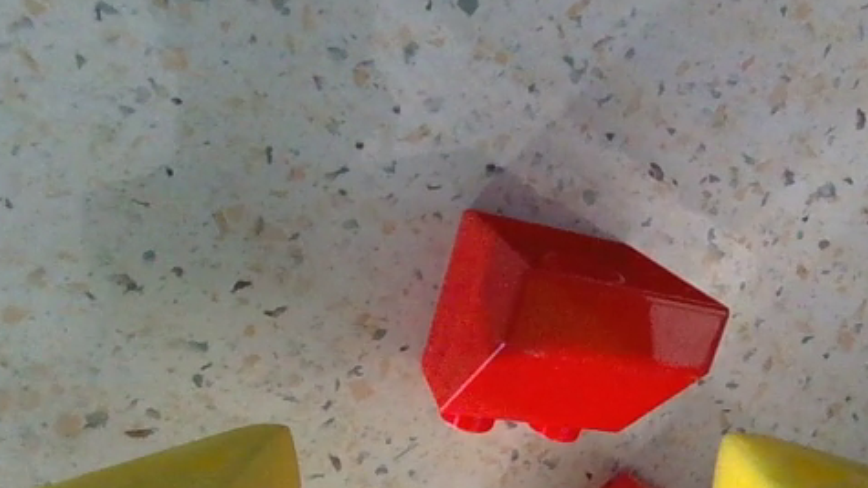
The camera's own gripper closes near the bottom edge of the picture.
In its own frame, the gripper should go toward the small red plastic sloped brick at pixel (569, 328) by 0.9 centimetres right and 1.4 centimetres up.
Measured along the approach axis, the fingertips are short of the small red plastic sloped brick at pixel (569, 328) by 1.1 centimetres.
